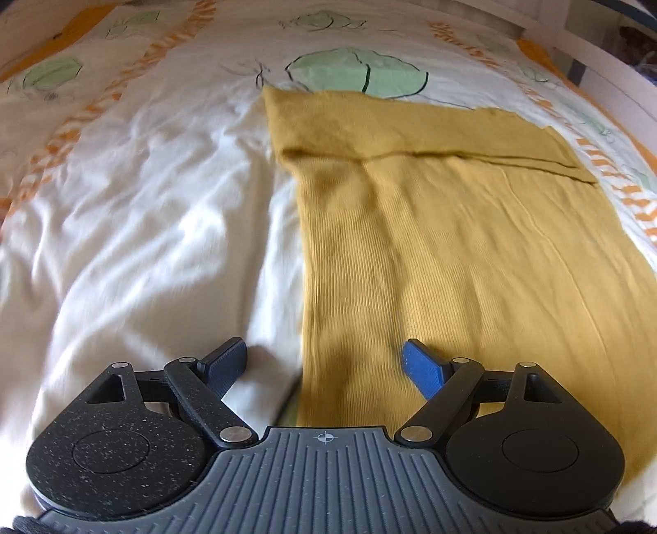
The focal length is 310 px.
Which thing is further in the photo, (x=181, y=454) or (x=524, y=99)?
(x=524, y=99)

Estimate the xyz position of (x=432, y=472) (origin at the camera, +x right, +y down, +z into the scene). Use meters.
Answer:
(0.021, 0.039, 0.048)

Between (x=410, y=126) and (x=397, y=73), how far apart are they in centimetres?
22.1

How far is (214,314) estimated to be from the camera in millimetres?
141

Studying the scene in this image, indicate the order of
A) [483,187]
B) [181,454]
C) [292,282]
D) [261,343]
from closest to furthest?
1. [181,454]
2. [261,343]
3. [292,282]
4. [483,187]

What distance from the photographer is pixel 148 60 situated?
447 millimetres

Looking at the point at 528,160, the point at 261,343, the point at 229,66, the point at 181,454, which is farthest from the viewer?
the point at 229,66

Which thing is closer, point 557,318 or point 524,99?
point 557,318

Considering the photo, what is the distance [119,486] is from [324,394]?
102mm

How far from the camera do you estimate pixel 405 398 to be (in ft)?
0.44

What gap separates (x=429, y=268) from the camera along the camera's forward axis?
178 mm

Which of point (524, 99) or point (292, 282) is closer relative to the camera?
point (292, 282)

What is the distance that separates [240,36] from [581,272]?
776 mm

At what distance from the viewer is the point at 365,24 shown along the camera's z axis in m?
0.67

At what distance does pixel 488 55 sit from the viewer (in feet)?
2.19

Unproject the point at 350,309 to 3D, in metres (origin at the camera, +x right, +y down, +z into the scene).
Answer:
(0.013, 0.017, 0.157)

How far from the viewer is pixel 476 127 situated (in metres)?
0.30

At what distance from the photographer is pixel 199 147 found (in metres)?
0.24

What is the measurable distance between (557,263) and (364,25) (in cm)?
87.0

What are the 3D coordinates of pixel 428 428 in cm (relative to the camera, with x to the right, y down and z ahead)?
(2.4, 3.6, 6.3)

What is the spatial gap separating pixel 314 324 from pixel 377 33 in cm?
81.2

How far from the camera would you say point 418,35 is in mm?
668

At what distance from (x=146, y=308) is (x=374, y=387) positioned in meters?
0.12
